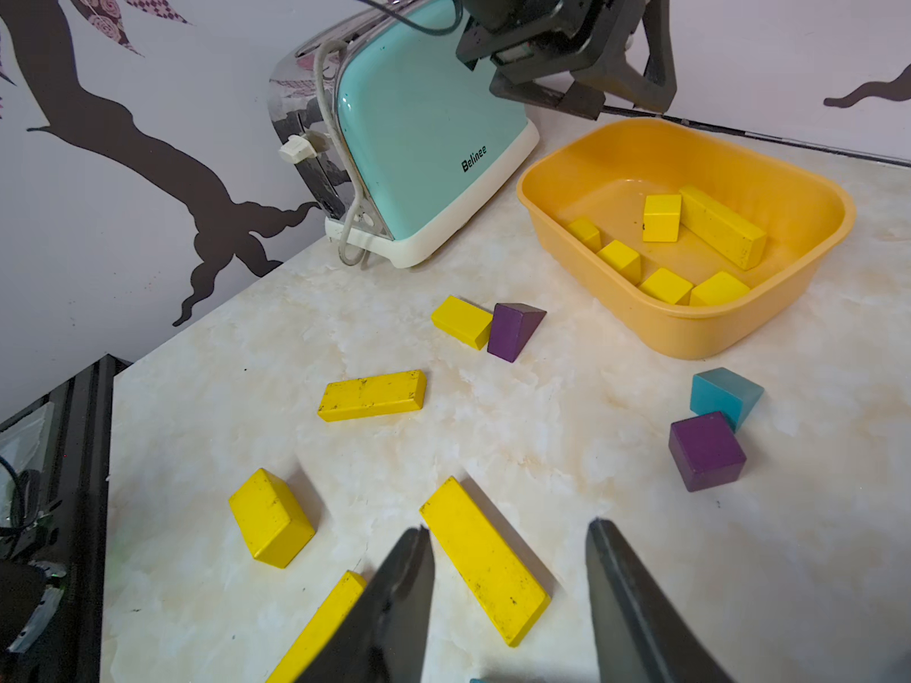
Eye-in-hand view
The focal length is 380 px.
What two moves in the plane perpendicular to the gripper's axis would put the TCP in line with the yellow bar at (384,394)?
Left: 106 millimetres / down: 101 millimetres
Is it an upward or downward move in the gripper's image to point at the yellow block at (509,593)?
Down
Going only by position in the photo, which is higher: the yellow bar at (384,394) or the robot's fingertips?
The yellow bar at (384,394)
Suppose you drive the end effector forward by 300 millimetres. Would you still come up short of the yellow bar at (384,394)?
No
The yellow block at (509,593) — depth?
208 millimetres
